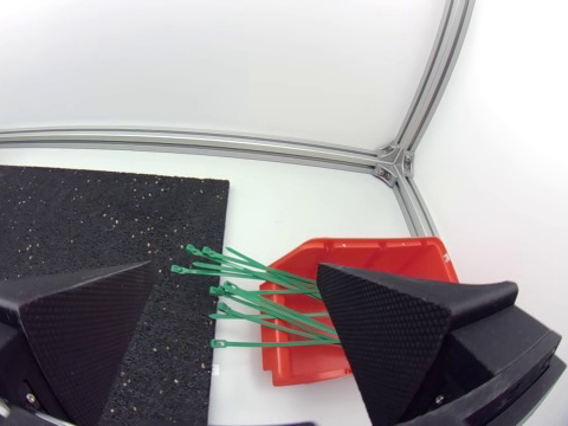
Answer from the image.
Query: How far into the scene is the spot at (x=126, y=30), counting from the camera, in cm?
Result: ~33.1cm
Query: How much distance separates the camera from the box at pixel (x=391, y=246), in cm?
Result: ~30.4cm
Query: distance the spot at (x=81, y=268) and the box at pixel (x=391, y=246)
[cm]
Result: ~41.5cm
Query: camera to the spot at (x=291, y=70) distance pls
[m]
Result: ~0.440m
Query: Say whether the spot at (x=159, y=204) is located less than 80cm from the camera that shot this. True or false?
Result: true
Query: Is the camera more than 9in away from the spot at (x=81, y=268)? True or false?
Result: true
